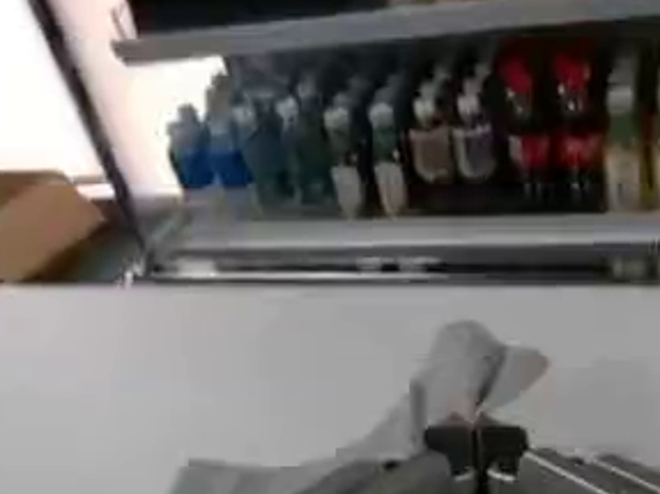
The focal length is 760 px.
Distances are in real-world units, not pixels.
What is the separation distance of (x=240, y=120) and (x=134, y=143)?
3.413 feet

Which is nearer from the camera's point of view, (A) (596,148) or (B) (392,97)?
(A) (596,148)

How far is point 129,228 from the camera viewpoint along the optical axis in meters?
2.33

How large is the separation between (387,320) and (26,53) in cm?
207.2

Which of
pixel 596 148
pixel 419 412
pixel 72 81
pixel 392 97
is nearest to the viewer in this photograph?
pixel 419 412

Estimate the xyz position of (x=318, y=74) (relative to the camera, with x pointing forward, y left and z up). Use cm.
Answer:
(132.2, 1.5, 29.0)

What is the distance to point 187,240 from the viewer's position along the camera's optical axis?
135.8cm

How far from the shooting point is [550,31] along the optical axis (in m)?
1.15

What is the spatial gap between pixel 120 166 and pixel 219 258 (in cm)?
105.4

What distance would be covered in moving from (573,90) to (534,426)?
2.764ft

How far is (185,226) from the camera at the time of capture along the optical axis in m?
1.40

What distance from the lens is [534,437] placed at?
26.9cm

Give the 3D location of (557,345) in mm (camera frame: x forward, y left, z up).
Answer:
(308, -95, -41)

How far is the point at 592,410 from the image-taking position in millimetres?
272

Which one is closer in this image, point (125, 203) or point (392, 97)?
point (392, 97)

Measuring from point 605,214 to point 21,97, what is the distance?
1755 mm

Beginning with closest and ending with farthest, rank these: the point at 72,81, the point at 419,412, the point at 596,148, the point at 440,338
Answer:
the point at 419,412 < the point at 440,338 < the point at 596,148 < the point at 72,81

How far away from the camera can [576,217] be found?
1.09 m

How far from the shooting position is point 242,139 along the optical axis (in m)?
1.27

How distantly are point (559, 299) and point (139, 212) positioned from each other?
2.11 m

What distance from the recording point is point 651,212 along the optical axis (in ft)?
3.43

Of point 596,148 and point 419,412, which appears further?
point 596,148

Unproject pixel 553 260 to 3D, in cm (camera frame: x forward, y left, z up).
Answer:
(107.8, -32.5, -1.9)
